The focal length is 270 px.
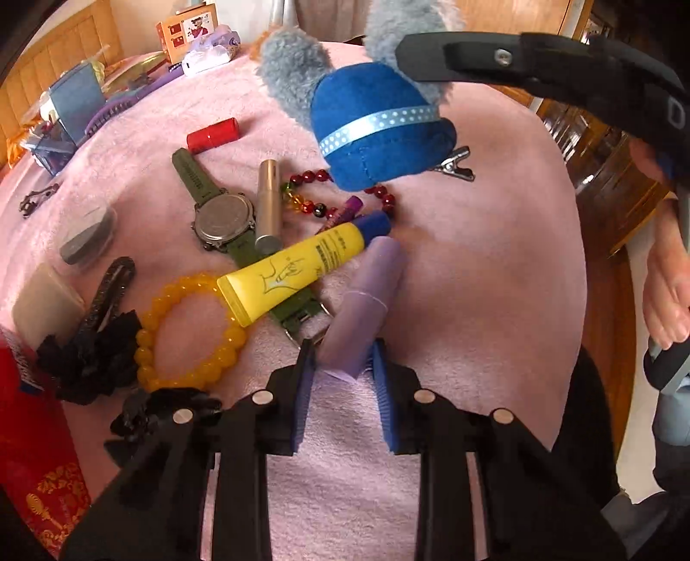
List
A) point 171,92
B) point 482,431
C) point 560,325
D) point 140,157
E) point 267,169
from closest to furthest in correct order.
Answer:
point 482,431
point 560,325
point 267,169
point 140,157
point 171,92

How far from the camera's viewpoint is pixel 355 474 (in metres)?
0.094

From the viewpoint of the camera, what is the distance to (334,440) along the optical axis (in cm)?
10.3

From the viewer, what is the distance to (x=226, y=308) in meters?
0.141

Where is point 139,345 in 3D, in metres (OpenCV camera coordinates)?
(-0.121, 0.037, 0.120)

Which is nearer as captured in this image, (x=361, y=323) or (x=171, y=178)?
(x=361, y=323)

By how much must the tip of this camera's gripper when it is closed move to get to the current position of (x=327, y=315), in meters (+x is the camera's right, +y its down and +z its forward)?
(-0.008, -0.018, 0.006)

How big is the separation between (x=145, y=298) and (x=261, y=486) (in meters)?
0.153

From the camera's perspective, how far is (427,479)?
48mm

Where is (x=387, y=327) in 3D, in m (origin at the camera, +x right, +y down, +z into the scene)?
(0.023, 0.022, 0.132)

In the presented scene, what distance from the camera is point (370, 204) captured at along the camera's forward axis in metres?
0.178

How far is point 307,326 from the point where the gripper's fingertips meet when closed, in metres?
0.022

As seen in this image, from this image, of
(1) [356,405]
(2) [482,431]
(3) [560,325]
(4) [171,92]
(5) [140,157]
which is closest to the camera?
(2) [482,431]

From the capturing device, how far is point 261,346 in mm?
128

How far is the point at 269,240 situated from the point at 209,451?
0.119 m

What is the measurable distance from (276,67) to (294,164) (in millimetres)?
120

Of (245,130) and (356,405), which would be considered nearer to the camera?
(356,405)

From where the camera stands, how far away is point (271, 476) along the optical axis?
0.093m

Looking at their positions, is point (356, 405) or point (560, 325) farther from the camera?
point (560, 325)

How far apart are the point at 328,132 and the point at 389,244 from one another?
0.070 m

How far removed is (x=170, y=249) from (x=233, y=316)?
81mm

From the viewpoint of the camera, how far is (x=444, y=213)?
17.2cm

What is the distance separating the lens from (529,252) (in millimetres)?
161

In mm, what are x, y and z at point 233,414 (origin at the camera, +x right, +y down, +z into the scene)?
(-33, 39, 67)

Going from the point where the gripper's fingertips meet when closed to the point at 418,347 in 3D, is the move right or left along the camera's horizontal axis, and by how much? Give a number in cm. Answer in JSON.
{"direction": "right", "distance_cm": 3.8}

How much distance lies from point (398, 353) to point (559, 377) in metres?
0.117

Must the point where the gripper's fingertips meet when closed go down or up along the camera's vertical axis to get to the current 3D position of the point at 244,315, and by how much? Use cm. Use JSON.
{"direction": "up", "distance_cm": 1.9}
